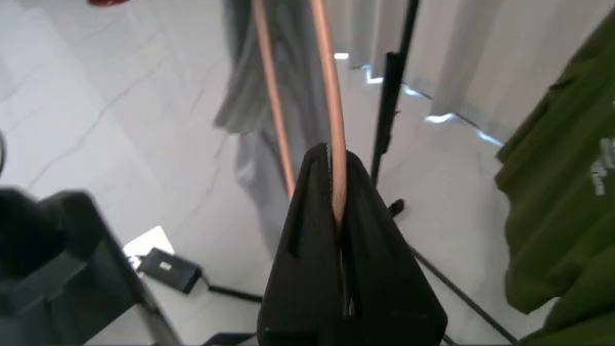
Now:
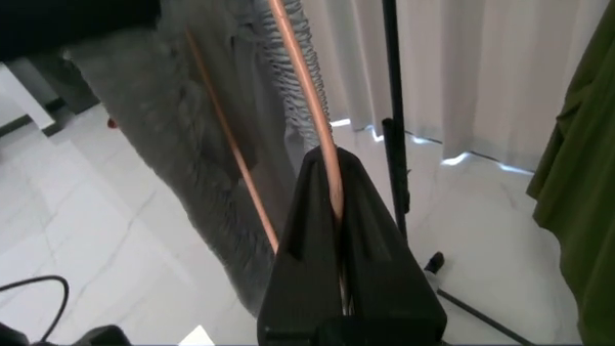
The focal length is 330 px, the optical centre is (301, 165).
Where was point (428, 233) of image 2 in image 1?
[397, 180]
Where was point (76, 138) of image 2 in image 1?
[49, 7]
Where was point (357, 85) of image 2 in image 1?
[365, 19]
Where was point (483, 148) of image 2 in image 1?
[469, 113]
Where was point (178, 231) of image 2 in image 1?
[152, 130]
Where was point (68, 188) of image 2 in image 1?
[36, 61]
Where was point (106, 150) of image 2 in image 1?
[83, 30]
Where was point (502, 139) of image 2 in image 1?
[490, 108]
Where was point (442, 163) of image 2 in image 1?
[427, 118]
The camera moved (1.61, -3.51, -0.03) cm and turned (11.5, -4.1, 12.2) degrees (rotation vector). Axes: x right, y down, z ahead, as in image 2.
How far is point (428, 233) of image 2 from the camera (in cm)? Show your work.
In image 1: (397, 180)
Lens distortion: small
Without the rotation = (397, 180) rotated by (-11.5, 4.1, -12.2) degrees = (434, 224)
Shift in y = 224 - 233 = -9 px, too small to triangulate
Depth by eye ≈ 129.8 cm
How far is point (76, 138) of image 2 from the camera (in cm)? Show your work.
In image 1: (49, 7)
Lens distortion: small
Without the rotation = (49, 7) rotated by (-11.5, 4.1, -12.2) degrees = (79, 135)
Shift in x = 79 - 76 = 3 px, too small to triangulate
Depth by eye ≈ 281.6 cm
